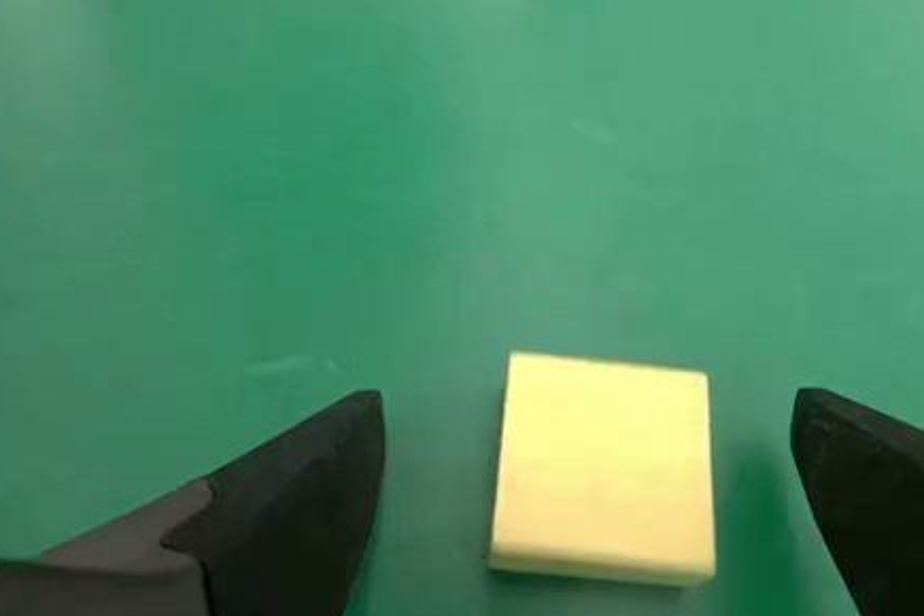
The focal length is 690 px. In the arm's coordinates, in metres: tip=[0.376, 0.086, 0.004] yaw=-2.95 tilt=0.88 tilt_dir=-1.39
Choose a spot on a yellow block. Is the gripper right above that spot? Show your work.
Yellow block: at (602, 464)
Where the gripper would land: (588, 416)
Offset right in the image: about 0.000 m
Offset up in the image: about -0.011 m
Image right, in the arm's axes = (cos(yaw), sin(yaw)) = (cos(-2.95), sin(-2.95)) = (-0.982, -0.190)
Image up, in the arm's axes = (-sin(yaw), cos(yaw)) = (0.190, -0.982)
Move = offset right * image right + offset up * image up = 0.000 * (-0.982, -0.190) + (-0.011) * (0.190, -0.982) = (-0.002, 0.011) m
New position = tip + move = (0.376, 0.086) + (-0.002, 0.011) = (0.374, 0.097) m
Length of the move = sqrt((-0.002)^2 + 0.011^2) = 0.011 m
Lined up (within 0.02 m)? 0.011 < 0.02, so yes
